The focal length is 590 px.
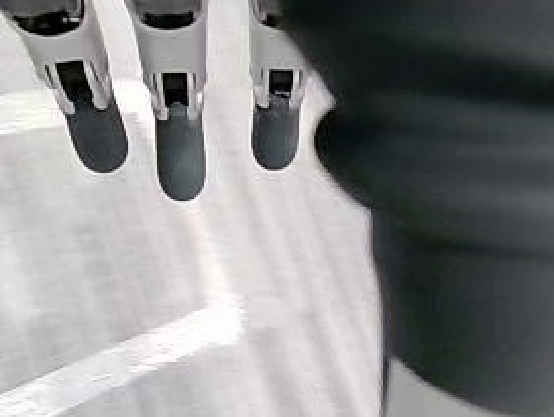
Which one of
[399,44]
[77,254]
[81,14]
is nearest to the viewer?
[399,44]

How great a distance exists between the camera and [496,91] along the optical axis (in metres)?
0.050

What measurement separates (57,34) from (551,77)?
0.319ft

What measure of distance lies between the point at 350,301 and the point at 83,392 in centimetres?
34.6

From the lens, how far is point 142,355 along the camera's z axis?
0.571 m

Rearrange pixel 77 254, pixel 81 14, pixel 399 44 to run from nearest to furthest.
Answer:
pixel 399 44
pixel 81 14
pixel 77 254

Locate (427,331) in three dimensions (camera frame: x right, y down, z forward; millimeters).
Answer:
(15, 12, 59)

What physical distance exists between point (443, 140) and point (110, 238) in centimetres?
56.0

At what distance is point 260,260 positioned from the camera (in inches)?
26.61

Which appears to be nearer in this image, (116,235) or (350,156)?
(350,156)

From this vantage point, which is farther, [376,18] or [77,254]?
[77,254]

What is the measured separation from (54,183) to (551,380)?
56.0 centimetres

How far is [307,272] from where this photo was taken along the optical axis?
71.1 centimetres

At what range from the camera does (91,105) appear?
14.5 centimetres

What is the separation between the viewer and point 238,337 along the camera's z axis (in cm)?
63.8

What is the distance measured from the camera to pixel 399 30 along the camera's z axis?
5.0cm

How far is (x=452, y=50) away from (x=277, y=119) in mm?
107

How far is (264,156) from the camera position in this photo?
0.581 ft

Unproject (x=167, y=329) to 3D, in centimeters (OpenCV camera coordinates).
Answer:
(-11.2, 12.4, 59.3)

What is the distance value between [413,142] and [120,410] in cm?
55.6

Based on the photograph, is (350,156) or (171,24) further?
(171,24)

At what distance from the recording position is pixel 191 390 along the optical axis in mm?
593

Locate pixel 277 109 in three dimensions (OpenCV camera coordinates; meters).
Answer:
(0.000, -0.024, 0.150)
